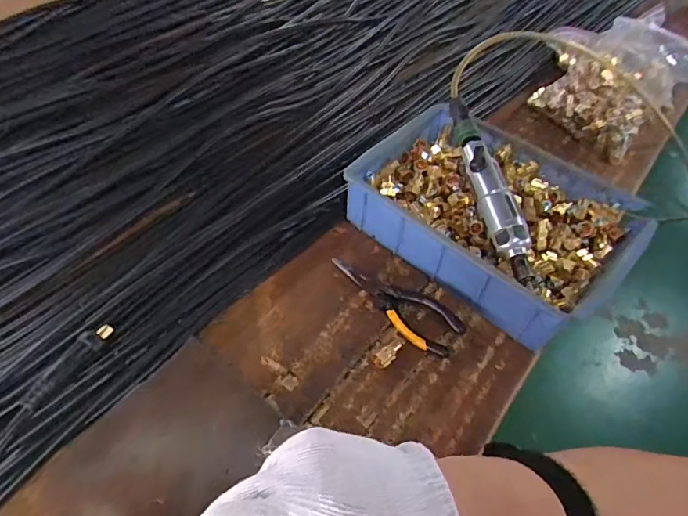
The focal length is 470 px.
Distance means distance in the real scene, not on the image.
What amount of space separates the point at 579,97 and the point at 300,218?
449mm

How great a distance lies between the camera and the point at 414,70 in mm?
789

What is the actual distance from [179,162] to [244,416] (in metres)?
0.368

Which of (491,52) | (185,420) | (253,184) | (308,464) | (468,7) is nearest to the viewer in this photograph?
(308,464)

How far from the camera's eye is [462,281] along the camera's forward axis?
20.37 inches

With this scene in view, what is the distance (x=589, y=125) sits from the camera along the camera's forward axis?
0.687 m

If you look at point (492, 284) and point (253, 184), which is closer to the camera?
point (492, 284)

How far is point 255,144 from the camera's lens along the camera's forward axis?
2.174ft

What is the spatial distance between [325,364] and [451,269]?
169mm

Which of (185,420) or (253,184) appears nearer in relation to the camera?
(185,420)

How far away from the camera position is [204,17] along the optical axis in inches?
34.17

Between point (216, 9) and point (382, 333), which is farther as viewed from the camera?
point (216, 9)

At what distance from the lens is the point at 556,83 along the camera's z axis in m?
0.735

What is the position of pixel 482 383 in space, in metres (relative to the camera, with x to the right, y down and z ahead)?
(0.140, 0.127, 0.486)

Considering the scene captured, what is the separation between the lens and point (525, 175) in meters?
0.567

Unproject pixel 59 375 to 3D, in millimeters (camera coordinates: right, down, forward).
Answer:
(-257, 106, 424)

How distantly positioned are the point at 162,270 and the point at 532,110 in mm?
600

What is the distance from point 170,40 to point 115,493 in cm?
73.1

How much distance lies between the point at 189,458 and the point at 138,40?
28.45 inches

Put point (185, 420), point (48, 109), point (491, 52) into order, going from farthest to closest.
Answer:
point (491, 52) > point (48, 109) > point (185, 420)

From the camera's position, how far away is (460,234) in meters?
0.557

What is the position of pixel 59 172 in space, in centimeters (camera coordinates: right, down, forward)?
(-37.9, -11.3, 62.1)

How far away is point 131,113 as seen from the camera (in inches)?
27.83
